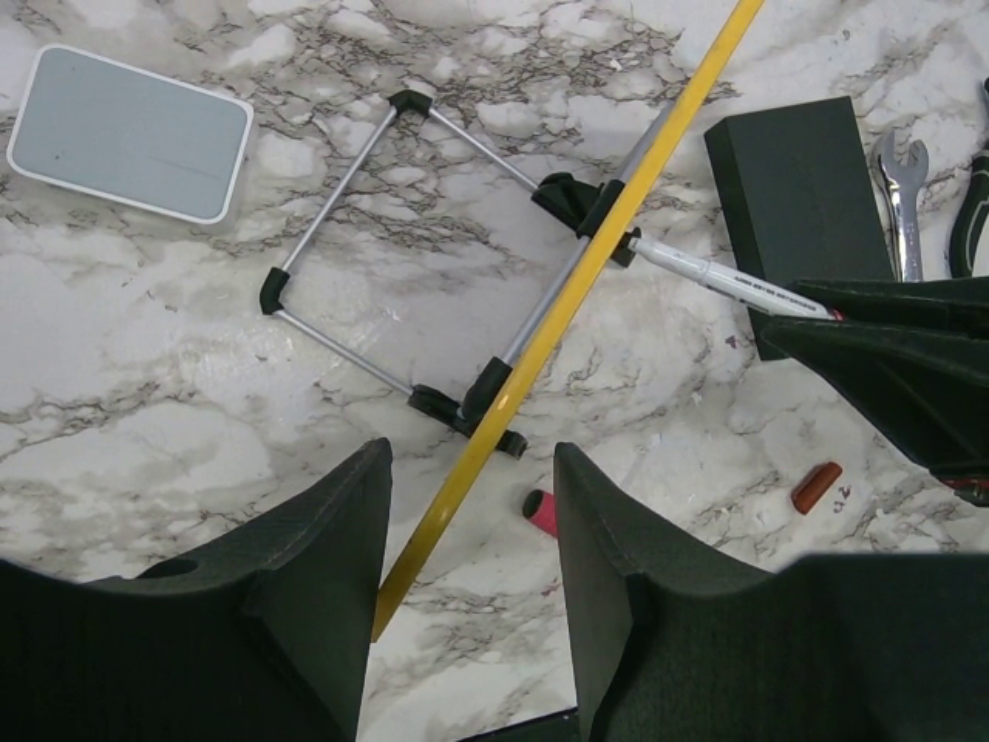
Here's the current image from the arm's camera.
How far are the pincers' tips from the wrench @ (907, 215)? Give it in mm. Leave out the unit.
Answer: 434
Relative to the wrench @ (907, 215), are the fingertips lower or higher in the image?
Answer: lower
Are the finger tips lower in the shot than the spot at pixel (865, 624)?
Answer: no
